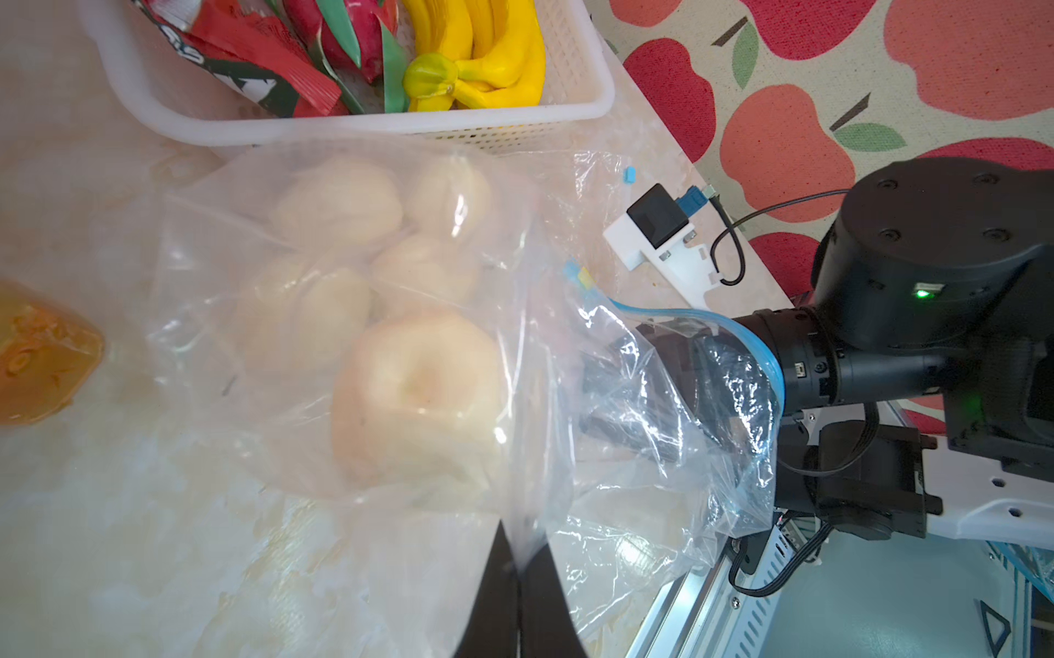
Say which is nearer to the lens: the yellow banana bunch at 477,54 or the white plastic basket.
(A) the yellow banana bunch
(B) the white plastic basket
B
